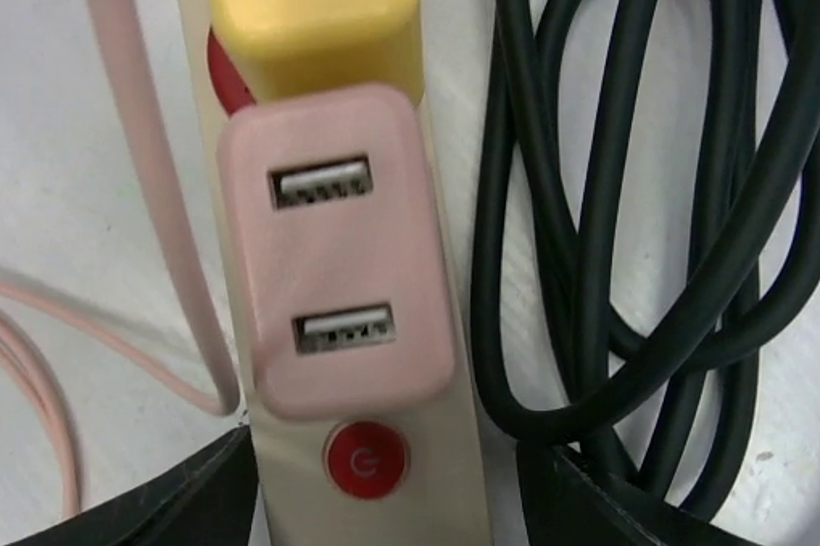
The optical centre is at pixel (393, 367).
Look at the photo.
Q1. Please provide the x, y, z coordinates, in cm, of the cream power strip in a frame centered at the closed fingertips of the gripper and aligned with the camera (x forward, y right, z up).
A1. (-2.4, -0.2, -0.7)

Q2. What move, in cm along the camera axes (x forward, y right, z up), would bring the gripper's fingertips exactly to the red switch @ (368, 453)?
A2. (-2.4, -0.4, 0.1)

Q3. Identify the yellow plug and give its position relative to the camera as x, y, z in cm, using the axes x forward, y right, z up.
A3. (7.7, -1.1, 4.1)

